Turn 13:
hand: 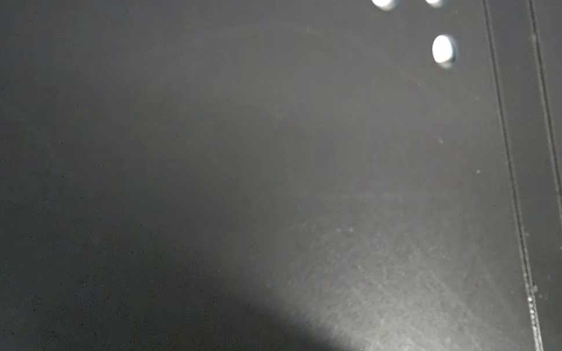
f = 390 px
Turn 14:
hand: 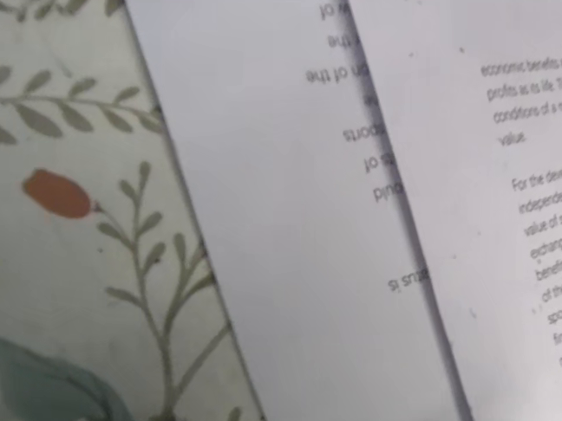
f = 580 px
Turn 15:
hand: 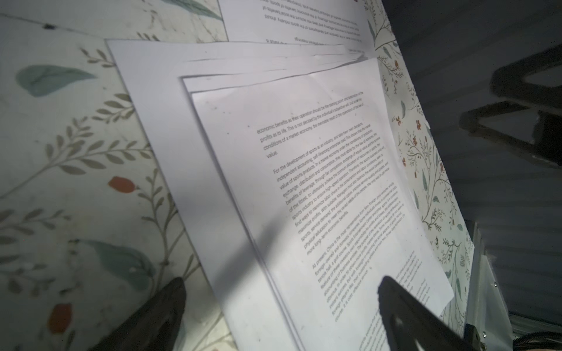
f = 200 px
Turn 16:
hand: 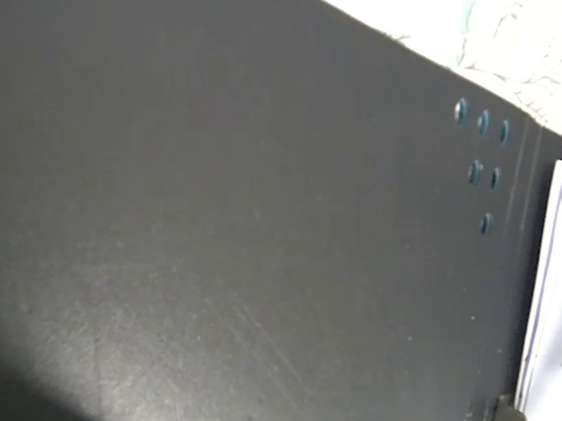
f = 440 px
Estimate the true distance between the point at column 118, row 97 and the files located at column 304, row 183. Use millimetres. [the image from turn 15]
The point at column 118, row 97 and the files located at column 304, row 183 are 118 mm apart.

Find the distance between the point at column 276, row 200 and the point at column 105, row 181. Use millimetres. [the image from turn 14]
The distance from the point at column 276, row 200 to the point at column 105, row 181 is 30 mm.

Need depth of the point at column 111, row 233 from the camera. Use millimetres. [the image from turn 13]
The depth of the point at column 111, row 233 is 87 mm.

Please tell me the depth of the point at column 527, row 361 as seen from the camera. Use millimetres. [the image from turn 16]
From the lens, the point at column 527, row 361 is about 223 mm away.

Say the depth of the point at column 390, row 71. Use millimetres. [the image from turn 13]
Looking through the camera, the point at column 390, row 71 is about 98 mm away.

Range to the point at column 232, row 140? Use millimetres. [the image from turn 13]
The distance from the camera to the point at column 232, row 140 comes out to 92 mm.

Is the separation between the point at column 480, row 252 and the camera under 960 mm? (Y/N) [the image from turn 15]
Y.

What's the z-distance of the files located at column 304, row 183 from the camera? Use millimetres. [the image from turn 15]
The scene depth at the files located at column 304, row 183 is 152 mm.

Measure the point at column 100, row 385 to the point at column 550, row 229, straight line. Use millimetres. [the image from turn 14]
The distance from the point at column 100, row 385 to the point at column 550, row 229 is 110 mm.

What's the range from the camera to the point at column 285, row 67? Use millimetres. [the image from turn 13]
Relative to the camera, the point at column 285, row 67 sits at a depth of 95 mm.

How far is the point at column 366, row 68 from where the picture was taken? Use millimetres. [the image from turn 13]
The depth of the point at column 366, row 68 is 98 mm.

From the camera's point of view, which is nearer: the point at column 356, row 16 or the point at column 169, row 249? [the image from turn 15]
Looking at the point at column 356, row 16 and the point at column 169, row 249, what sits nearer the lens is the point at column 169, row 249.

